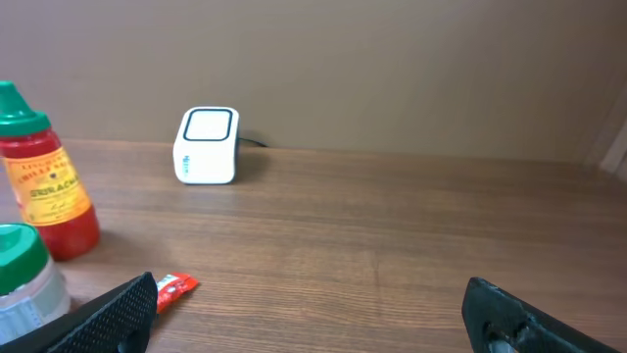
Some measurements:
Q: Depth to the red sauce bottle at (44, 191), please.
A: 12.0 inches
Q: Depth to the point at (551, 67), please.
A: 21.5 inches
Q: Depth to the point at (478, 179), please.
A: 21.5 inches
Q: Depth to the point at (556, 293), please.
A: 12.9 inches
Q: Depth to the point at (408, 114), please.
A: 23.4 inches
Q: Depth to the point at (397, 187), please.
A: 20.1 inches
